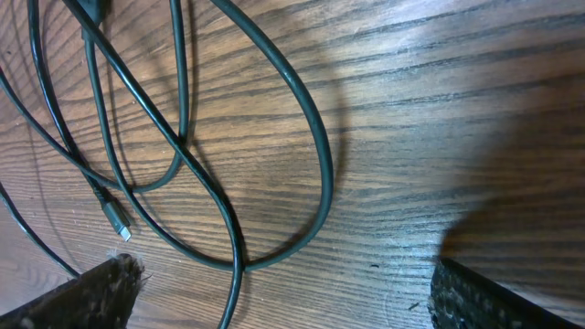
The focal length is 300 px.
<question>how far in front of the tool tip is the small plug at (120, 222), along the approach
[centimetres]</question>
<answer>8.9 cm</answer>
<question>quick check: the small plug at (120, 222) left or right of the tool tip</question>
<answer>Left</answer>
